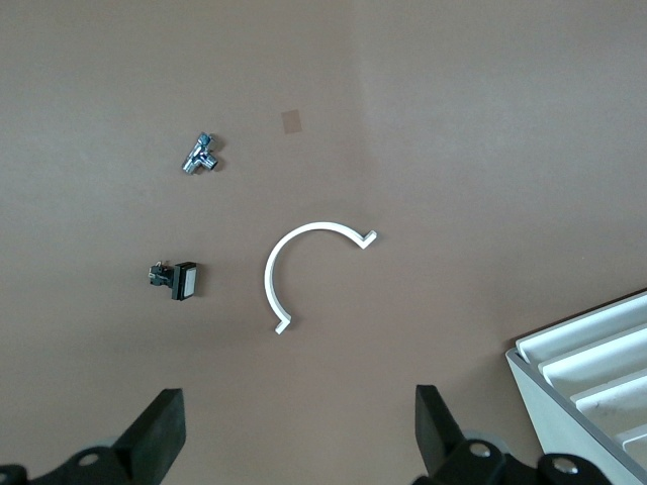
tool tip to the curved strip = 38.8 cm
